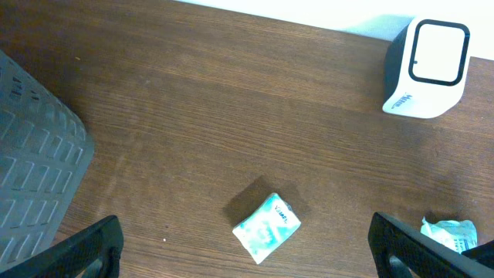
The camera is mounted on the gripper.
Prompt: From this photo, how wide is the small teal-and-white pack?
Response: 0.051 m

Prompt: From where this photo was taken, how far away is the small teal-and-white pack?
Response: 0.317 m

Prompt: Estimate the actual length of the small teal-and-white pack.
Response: 0.076 m

